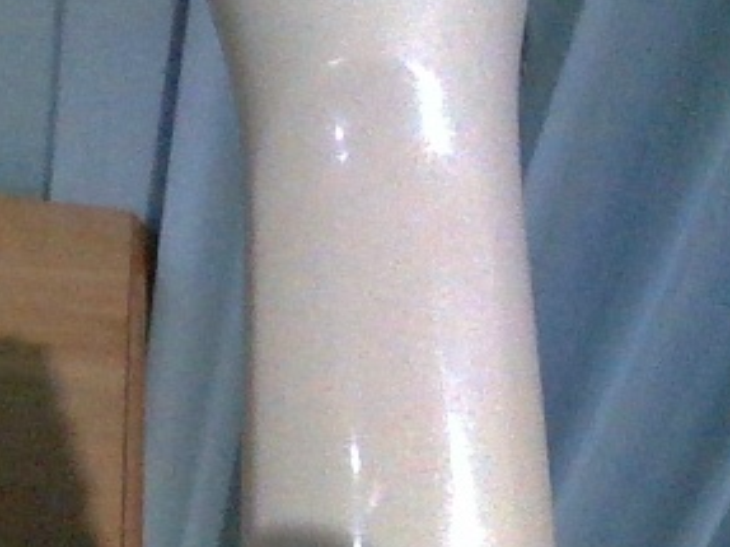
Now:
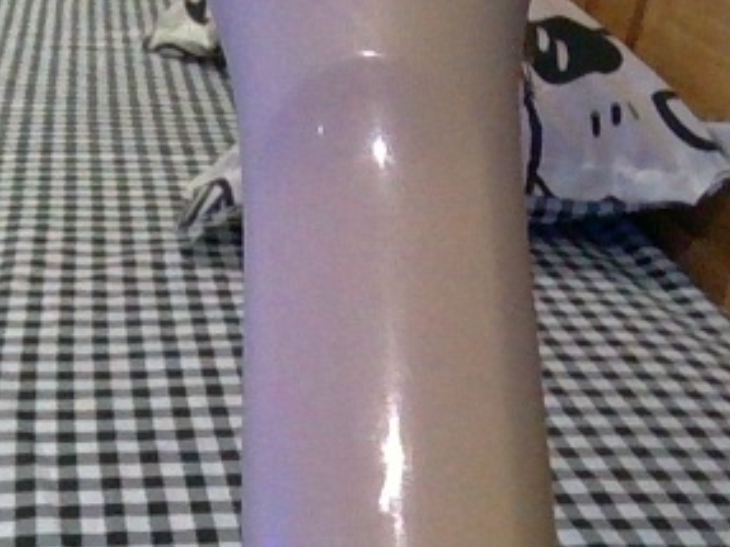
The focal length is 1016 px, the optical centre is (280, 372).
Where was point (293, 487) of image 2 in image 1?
moved
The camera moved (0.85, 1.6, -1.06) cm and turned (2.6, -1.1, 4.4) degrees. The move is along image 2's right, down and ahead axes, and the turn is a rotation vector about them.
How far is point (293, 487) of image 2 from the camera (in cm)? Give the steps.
Same point in image 1: it moved, so can't triangulate
Depth by eye ~ 7.3 cm
